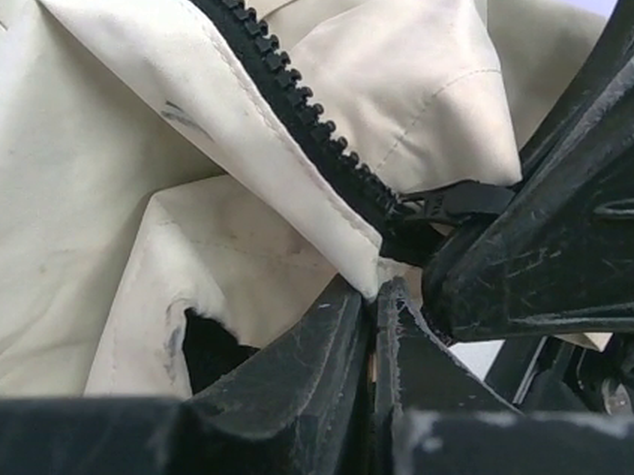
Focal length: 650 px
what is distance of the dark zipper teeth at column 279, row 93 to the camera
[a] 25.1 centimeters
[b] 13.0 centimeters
b

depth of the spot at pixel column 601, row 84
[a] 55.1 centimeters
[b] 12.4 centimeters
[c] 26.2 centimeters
b

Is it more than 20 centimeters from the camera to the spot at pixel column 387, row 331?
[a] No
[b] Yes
a

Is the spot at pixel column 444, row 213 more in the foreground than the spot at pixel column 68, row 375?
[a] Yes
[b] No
a

